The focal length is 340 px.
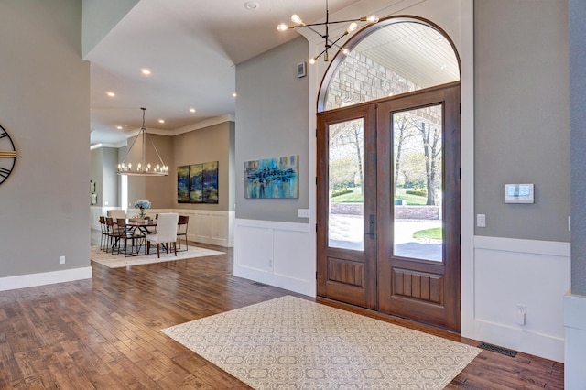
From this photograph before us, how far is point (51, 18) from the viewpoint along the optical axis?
538 cm

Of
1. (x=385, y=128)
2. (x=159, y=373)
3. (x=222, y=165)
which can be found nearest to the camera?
(x=159, y=373)

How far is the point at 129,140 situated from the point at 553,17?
12.2 meters

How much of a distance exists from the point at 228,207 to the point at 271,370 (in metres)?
7.14

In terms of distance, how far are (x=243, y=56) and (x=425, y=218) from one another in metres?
3.75

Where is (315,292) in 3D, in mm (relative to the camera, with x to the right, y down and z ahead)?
(299, 1299, 4594)

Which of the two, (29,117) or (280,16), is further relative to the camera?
(29,117)

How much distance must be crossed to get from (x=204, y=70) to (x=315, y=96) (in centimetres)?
249

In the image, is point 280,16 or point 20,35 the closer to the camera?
point 280,16

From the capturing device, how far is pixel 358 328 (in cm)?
346

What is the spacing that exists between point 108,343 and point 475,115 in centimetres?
394

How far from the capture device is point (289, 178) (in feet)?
16.1

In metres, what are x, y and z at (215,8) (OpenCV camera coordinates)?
(-0.92, -2.21, 4.09)

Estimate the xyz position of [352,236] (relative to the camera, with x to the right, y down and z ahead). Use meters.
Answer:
(0.72, 0.51, 4.23)

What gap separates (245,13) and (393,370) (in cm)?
411

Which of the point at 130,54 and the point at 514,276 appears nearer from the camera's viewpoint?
the point at 514,276

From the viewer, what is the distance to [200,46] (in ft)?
16.7

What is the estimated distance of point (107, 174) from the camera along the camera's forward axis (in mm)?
13656

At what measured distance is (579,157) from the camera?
1.18m

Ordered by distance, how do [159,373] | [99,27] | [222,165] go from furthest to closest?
[222,165] → [99,27] → [159,373]

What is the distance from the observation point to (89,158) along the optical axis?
5828mm

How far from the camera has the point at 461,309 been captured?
330 cm

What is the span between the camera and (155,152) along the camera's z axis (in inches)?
444
